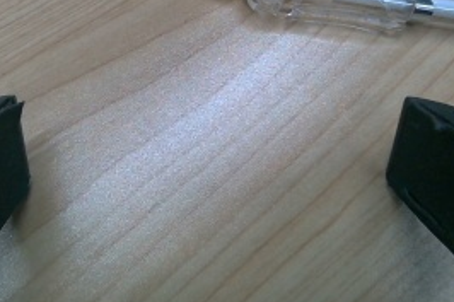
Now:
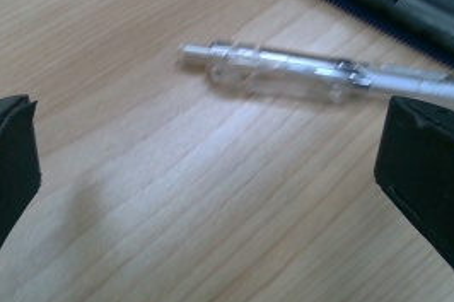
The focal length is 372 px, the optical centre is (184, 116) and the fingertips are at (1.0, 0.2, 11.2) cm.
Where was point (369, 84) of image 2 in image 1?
[431, 9]
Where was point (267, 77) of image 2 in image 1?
[313, 2]
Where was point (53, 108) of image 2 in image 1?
[65, 36]
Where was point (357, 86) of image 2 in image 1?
[417, 12]
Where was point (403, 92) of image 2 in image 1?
out of view
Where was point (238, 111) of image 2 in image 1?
[279, 41]
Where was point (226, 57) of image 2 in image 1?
out of view
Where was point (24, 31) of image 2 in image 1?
out of view
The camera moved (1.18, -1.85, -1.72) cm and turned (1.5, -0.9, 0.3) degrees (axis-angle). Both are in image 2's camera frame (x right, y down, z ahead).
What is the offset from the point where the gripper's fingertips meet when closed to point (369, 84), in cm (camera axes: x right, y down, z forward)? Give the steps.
Same point in image 1: (431, 9)
Lens distortion: small
With the camera's turn undone = (431, 9) rotated by (-1.5, 0.9, -0.3) degrees = (437, 17)
Parallax in x = 437 - 369 = 68 px
Pixels from centre = 437 - 184 = 253 px
Depth = (focal length * move right - pixels from centre * move ahead) / parallax = (372 * 1.18 - 253 * (-1.72)) / 68 = (438.96 - (-435.16)) / 68 = 874.12 / 68 = 12.9 cm
Right of the camera = (x - centre x) * depth / focal length = (369 - 184) * 12.9 / 372 = 6.4 cm
Down from the camera = (y - centre y) * depth / focal length = (84 - 116) * 12.9 / 372 = -1.1 cm
From the fingertips = (right, down, depth) - fingertips = (6.4, -1.1, 12.9) - (1.0, 0.2, 11.2) = (5.4, -1.3, 1.7) cm
Between the fingers? no
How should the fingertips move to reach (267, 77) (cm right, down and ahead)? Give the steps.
Same point in image 1: (313, 2)
Lens distortion: small
With the camera's turn undone = (313, 2) rotated by (-1.5, 0.9, -0.3) degrees = (318, 11)
Parallax in y = 11 - 77 = -66 px
Pixels from centre = 11 - 116 = -105 px
Depth = (focal length * move down - pixels from centre * move ahead) / parallax = (372 * (-1.85) - (-105) * (-1.72)) / (-66) = (-688.2 - 180.6) / (-66) = -868.8 / (-66) = 13.2 cm
Right of the camera = (x - centre x) * depth / focal length = (267 - 184) * 13.2 / 372 = 2.9 cm
Down from the camera = (y - centre y) * depth / focal length = (77 - 116) * 13.2 / 372 = -1.4 cm
From the fingertips = (right, down, depth) - fingertips = (2.9, -1.4, 13.2) - (1.0, 0.2, 11.2) = (1.9, -1.6, 2.0) cm
Between the fingers? no
